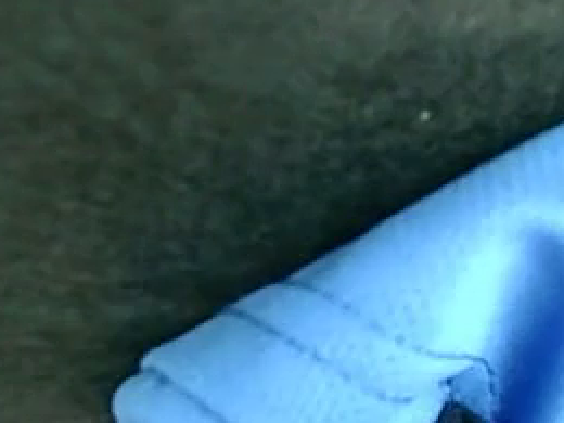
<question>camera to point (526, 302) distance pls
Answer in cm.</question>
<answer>11.7 cm</answer>
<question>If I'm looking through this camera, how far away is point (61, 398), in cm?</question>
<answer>13.4 cm</answer>
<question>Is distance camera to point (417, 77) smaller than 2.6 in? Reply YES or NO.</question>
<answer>NO</answer>
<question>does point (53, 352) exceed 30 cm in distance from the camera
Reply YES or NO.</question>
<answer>NO</answer>
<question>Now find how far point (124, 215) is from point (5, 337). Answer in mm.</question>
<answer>24 mm</answer>
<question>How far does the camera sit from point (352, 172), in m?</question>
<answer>0.122 m</answer>
